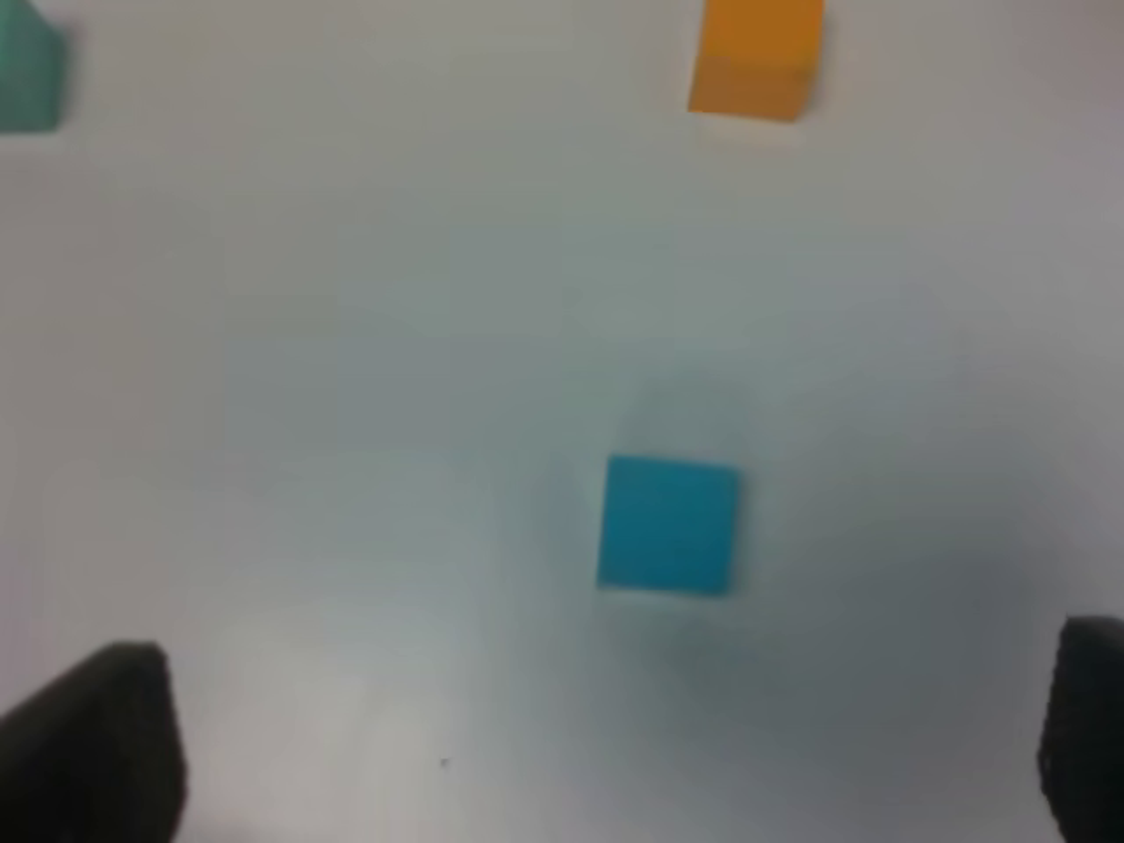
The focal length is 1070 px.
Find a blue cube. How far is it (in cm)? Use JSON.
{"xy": [668, 524], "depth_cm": 33.4}
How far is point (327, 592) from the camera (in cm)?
36.8
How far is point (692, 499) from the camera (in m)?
0.335
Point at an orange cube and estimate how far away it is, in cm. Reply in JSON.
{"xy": [756, 58], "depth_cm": 37.5}
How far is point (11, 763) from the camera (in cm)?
9.0
